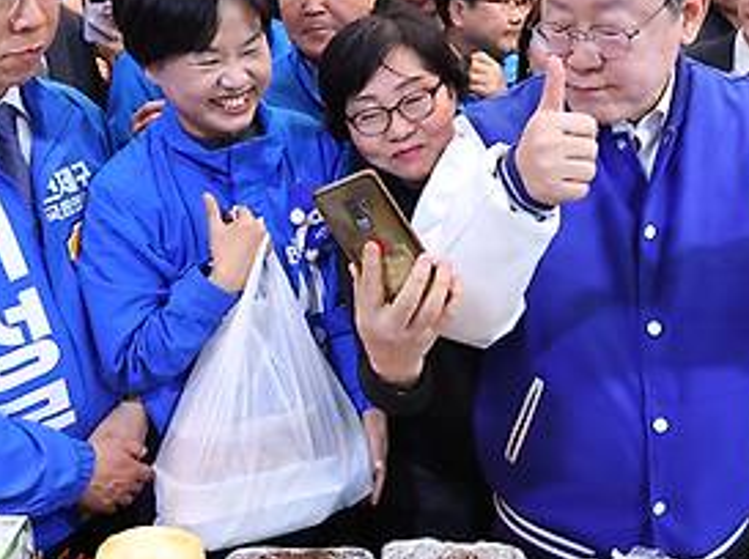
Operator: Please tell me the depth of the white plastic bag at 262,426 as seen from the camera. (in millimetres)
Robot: 1263 millimetres
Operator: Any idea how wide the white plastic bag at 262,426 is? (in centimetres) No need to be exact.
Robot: 23 centimetres
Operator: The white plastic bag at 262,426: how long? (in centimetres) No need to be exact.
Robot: 37 centimetres
